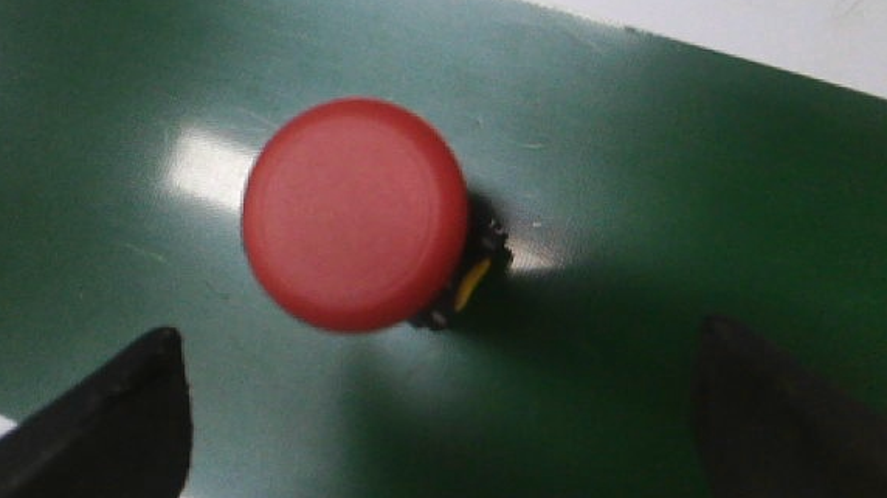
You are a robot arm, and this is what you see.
To center the red button on the tool axis, the gripper moves 1.5 centimetres to the left and 2.9 centimetres up.
